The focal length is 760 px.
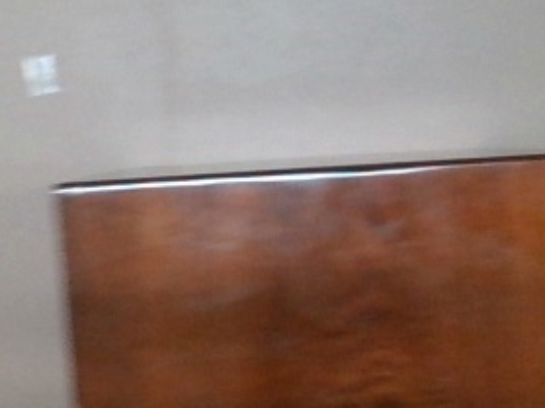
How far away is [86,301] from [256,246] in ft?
0.288

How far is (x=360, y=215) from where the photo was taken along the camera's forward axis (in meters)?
0.362

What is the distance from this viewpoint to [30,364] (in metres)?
0.574

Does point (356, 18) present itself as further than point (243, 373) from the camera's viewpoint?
Yes

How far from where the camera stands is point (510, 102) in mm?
566

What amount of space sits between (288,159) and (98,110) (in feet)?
0.476

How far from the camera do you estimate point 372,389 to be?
1.210 feet

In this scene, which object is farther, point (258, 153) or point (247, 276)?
point (258, 153)

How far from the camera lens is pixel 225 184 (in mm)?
359

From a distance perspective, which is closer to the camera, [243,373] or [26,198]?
[243,373]

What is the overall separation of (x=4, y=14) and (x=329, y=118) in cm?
25.1

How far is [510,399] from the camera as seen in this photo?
0.371 m

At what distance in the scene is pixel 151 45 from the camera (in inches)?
21.89

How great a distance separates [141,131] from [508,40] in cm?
27.0

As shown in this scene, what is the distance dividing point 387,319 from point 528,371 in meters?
0.071

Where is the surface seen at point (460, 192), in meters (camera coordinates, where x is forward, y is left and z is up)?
(0.362, -0.086, 0.005)

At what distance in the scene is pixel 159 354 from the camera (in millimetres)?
365

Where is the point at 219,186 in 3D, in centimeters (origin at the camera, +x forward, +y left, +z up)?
(35.9, 2.5, 0.8)

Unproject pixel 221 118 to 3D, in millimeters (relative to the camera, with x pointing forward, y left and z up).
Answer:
(562, 38, 63)

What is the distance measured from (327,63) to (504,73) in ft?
0.413

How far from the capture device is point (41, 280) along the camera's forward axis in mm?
569
